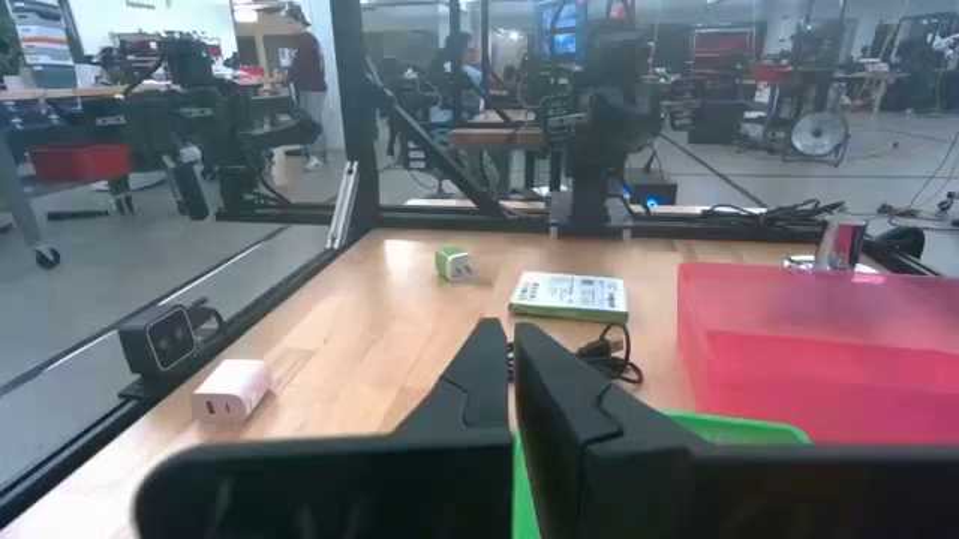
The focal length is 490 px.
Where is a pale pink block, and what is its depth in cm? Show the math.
Pixel: (233, 391)
Edges: (231, 360), (231, 422)
Size in the image = 422 − 360 = 62 px
True size ≈ 4.7 cm
Depth = focal length × true size / size in the image = 490 × 4.7 / 62 = 37.1 cm
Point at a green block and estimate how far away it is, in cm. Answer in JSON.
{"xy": [454, 262], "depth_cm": 58.6}
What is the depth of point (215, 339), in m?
0.47
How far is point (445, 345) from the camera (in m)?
0.46
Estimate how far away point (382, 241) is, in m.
0.74
